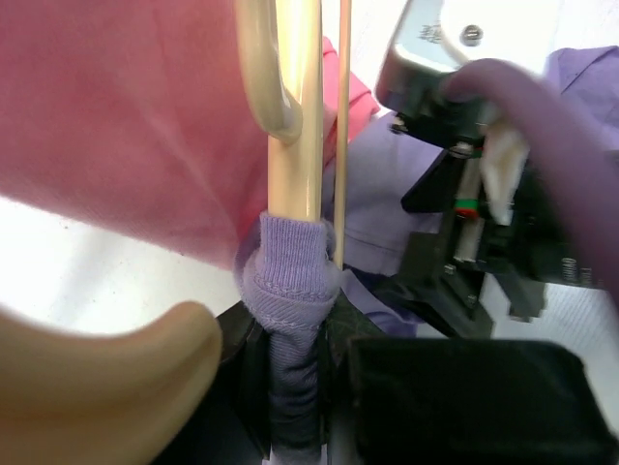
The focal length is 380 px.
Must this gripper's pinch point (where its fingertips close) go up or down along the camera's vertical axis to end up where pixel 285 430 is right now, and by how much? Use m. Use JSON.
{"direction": "down", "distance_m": 0.034}

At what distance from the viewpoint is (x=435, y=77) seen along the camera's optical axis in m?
0.099

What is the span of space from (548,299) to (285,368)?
0.269 meters

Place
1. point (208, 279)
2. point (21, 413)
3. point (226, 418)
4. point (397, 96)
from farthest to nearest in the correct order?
point (208, 279)
point (397, 96)
point (226, 418)
point (21, 413)

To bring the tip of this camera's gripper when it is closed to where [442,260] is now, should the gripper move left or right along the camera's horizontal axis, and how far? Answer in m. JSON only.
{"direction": "right", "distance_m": 0.051}

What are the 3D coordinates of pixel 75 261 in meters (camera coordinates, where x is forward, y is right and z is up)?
(0.398, -0.251, -0.025)

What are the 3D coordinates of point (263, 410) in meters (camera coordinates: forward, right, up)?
(0.087, -0.011, -0.040)

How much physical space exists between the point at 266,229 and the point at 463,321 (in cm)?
10.1

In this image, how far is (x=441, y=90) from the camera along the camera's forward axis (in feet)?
0.333

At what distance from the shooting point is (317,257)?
0.310 ft

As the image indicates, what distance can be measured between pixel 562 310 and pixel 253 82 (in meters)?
0.307

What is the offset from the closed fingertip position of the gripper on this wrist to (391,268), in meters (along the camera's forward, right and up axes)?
(0.096, 0.057, -0.004)

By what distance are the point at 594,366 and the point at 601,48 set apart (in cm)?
24.3

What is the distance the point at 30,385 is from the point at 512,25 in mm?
124

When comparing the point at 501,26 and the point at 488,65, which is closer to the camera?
the point at 488,65

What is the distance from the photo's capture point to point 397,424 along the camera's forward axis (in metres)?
0.030

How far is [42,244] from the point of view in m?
0.412

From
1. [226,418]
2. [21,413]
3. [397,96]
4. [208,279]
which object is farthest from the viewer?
[208,279]

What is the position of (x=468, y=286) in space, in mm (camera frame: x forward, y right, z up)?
(149, 62, -19)

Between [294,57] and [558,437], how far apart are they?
0.077 metres

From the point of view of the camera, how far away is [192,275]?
36.1 centimetres

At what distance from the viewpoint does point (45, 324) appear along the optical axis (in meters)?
0.401

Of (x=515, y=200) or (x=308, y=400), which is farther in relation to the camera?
(x=515, y=200)

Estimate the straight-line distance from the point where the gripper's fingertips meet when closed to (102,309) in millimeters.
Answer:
320

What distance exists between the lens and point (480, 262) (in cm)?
13.2

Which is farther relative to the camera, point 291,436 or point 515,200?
point 515,200

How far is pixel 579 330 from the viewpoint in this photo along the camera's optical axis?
10.97 inches
